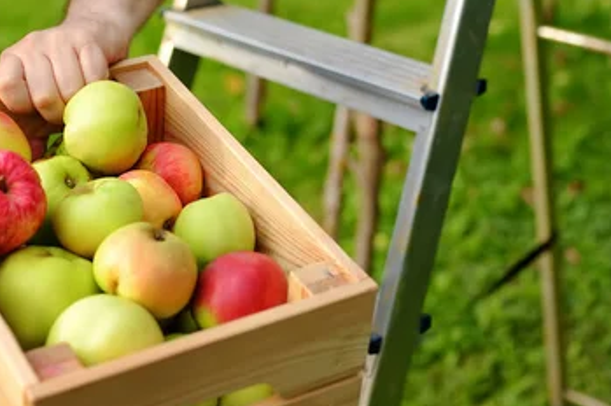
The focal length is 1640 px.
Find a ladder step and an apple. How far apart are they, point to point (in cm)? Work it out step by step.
Ladder step: at (309, 62), depth ≈ 152.4 cm
Apple: at (105, 328), depth ≈ 108.4 cm
Difference across the image ≈ 26.2 cm
Depth difference = 152.4 − 108.4 = 44.0 cm
Distance = √(difference across the image² + depth difference²) = √(26.2² + 44.0²) = 51.2 cm
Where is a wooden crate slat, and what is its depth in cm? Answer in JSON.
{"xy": [198, 377], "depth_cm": 106.8}
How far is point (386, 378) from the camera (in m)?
1.472
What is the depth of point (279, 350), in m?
1.099
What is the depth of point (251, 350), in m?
1.083
